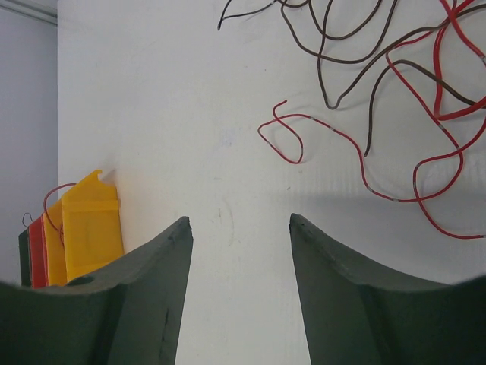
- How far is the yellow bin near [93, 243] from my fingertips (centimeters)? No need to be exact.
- approx. 34 centimeters
